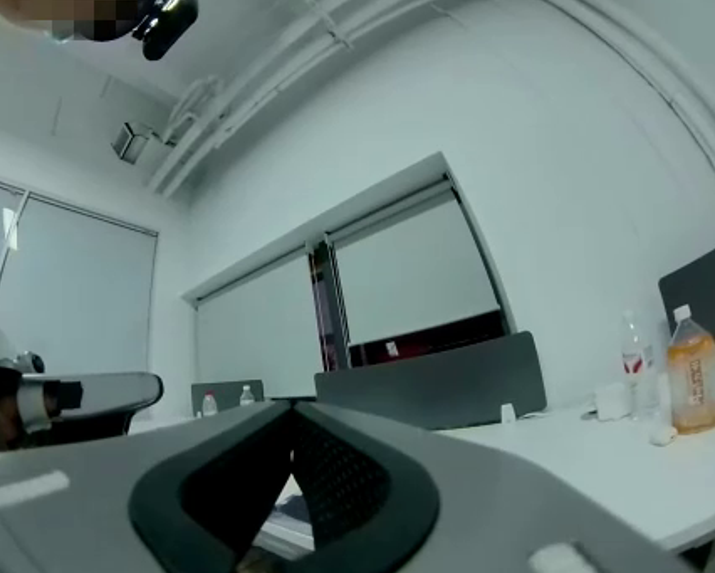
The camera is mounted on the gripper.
| pixel (472,299)/pixel (215,232) closer to camera | Pixel (472,299). |
| viewer distance to pixel (292,59) | 1.2 meters. |
| larger camera distance pixel (104,239) or pixel (501,424) | Pixel (104,239). |
| measured depth of pixel (370,217) | 1.3 meters. |
| pixel (381,340) camera depth | 1.2 meters. |
